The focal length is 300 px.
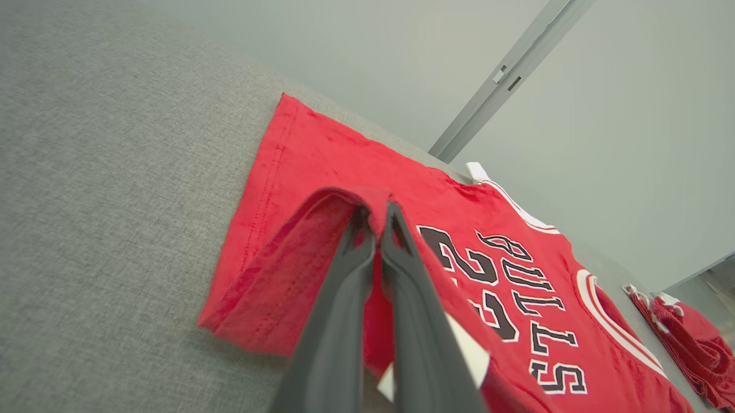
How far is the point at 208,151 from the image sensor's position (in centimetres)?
20.1

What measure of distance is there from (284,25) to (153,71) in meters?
0.44

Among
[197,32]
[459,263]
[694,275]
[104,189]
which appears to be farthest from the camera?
[694,275]

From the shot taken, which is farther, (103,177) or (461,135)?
(461,135)

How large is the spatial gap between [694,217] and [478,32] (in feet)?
2.92

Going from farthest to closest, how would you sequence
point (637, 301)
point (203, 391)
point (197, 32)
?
point (637, 301)
point (197, 32)
point (203, 391)

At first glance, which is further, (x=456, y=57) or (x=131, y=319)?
(x=456, y=57)

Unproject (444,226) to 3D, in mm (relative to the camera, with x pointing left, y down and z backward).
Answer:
(-73, 18, -283)

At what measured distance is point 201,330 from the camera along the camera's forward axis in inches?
5.28

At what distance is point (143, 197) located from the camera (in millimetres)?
157

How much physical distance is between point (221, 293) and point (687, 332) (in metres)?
0.56

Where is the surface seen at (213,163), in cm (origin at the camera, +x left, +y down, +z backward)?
(10.3, -2.9, -19.7)

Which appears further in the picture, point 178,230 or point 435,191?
point 435,191

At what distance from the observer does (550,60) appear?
0.61m

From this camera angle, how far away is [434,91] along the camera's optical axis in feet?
2.16

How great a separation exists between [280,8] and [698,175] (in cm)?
112.7

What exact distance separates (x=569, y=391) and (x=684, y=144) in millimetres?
865

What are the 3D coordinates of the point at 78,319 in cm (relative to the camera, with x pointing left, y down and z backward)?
(11.6, 4.6, -11.4)

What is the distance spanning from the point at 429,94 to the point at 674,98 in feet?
1.86

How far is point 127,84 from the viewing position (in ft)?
0.68

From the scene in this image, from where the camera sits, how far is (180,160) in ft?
0.61

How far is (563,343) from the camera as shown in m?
0.25

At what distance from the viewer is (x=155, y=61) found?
0.792 feet
